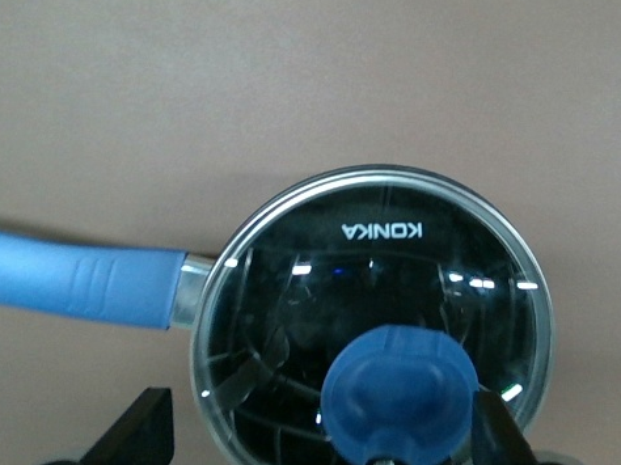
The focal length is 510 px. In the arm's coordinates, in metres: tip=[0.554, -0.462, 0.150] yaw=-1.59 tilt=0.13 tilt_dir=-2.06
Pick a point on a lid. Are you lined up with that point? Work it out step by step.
Lid: pixel (359, 249)
Spot straight below the gripper: (316, 328)
Offset right in the picture ≈ 0.020 m
Offset up in the picture ≈ 0.035 m
Picture right, in the arm's axes = (cos(yaw), sin(yaw)) = (cos(-1.59), sin(-1.59)) = (-0.019, -1.000)
Picture up, in the arm's axes = (-sin(yaw), cos(yaw)) = (1.000, -0.019)
Move = offset right × picture right + offset up × picture up = 0.020 × (-0.019, -1.000) + 0.035 × (1.000, -0.019) = (0.035, -0.021) m
Target = tip + move = (0.554, -0.462) + (0.035, -0.021) = (0.589, -0.483) m
Length of the move = √(0.035² + (-0.021)²) = 0.041 m
Lined up (within 0.02 m)? 0.041 ≥ 0.02, so no
